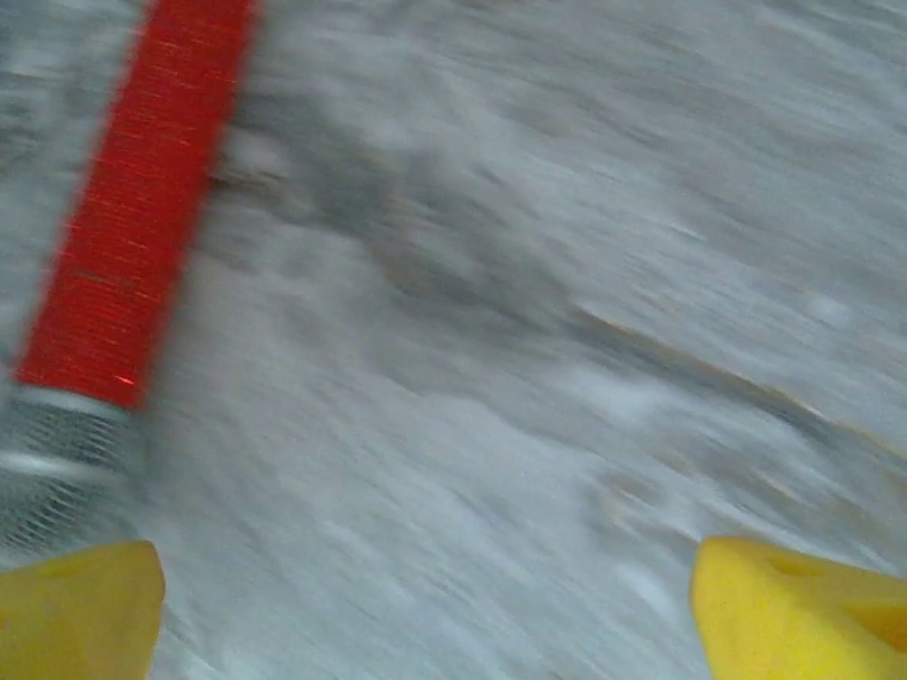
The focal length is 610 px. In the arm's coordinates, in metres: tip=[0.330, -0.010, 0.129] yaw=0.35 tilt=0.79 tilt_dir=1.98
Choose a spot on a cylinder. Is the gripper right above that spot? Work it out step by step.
Cylinder: pixel (144, 205)
Going straight down, the gripper lands at: (446, 568)
Offset right in the picture ≈ -0.101 m
Offset up in the picture ≈ 0.119 m
Picture right, in the arm's axes = (cos(yaw), sin(yaw)) = (cos(0.35), sin(0.35)) = (0.939, 0.343)
Picture up, in the arm's axes = (-sin(yaw), cos(yaw)) = (-0.343, 0.939)
Move = offset right * picture right + offset up * picture up = -0.101 * (0.939, 0.343) + 0.119 * (-0.343, 0.939) = (-0.136, 0.077) m
Target = tip + move = (0.330, -0.010) + (-0.136, 0.077) = (0.194, 0.067) m
Distance to move = sqrt((-0.136)^2 + 0.077^2) = 0.156 m
Lined up (within 0.02 m)? 0.156 >= 0.02, so no
